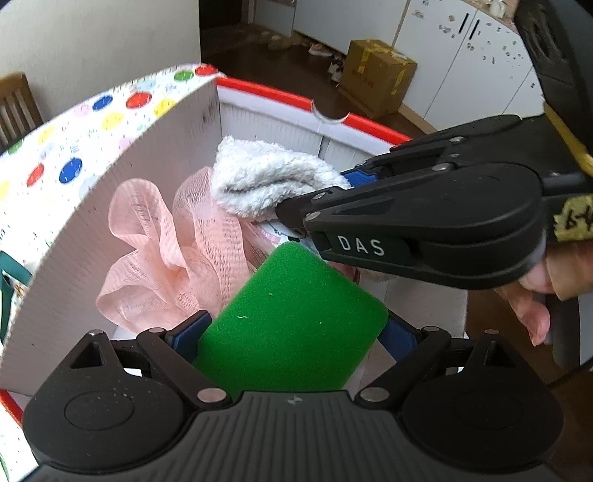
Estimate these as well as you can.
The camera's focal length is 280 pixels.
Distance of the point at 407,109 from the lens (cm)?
158.9 centimeters.
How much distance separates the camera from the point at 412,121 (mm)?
1611 millimeters.
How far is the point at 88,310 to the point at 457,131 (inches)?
9.9 inches.
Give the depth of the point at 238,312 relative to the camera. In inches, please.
4.4 inches.
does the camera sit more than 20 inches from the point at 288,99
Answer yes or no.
No.
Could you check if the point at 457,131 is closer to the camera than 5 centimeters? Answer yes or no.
No.
